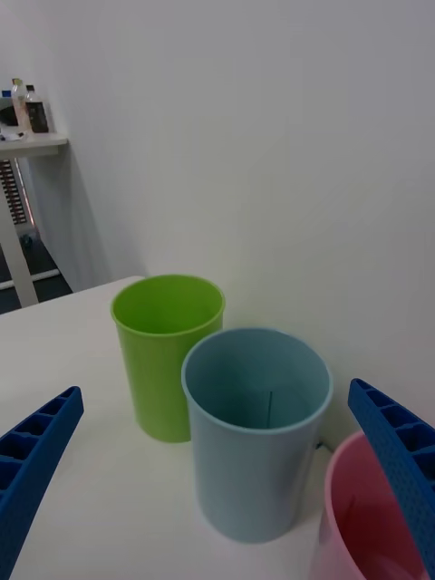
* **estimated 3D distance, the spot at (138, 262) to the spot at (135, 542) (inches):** 31
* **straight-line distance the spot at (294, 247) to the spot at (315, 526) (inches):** 15
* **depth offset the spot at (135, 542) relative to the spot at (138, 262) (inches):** -26
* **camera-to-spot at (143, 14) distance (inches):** 26
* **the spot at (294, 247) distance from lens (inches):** 20
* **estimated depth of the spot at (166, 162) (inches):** 30
